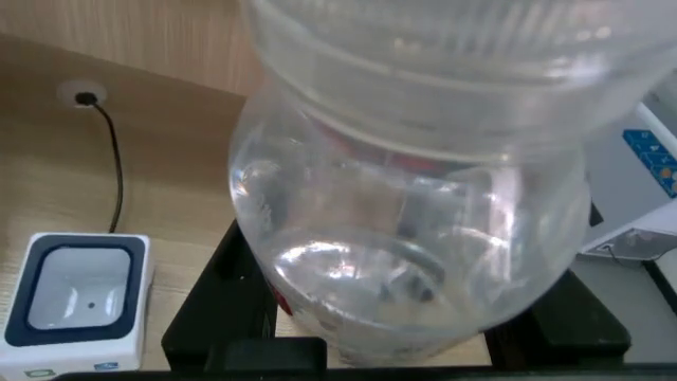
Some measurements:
What's the depth of the spot at 74,302 in this frame (m)?
0.276 metres

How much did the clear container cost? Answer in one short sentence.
The photo can't show what the container cost.

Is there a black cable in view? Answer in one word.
Yes

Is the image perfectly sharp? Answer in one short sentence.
No, it looks somewhat soft and blurry.

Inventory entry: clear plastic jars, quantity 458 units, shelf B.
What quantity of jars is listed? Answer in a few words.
458 units

